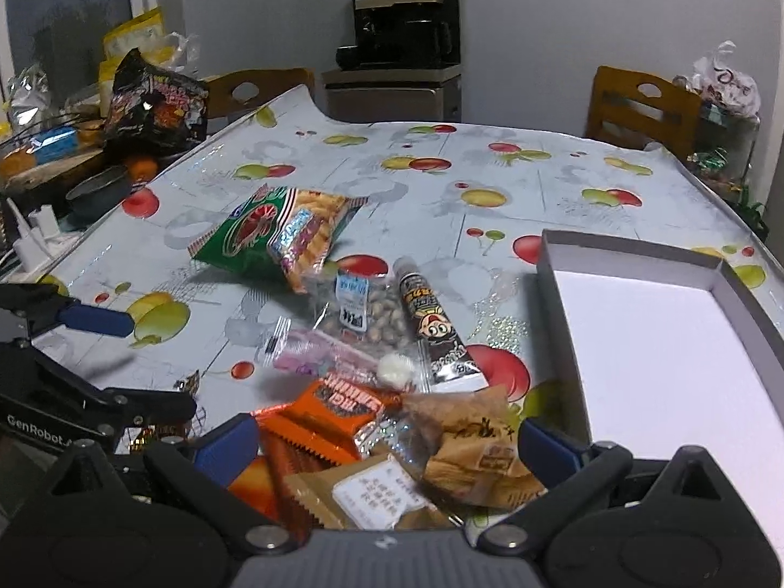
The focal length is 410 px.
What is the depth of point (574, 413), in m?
0.20
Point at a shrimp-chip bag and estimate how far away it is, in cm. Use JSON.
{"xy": [279, 231], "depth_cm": 30.8}
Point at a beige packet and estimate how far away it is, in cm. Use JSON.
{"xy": [371, 497], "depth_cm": 16.0}
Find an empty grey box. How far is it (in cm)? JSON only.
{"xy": [665, 339], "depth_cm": 25.8}
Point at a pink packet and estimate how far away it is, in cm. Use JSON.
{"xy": [317, 350], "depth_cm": 23.5}
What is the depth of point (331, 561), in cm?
5.0
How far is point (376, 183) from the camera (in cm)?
51.6
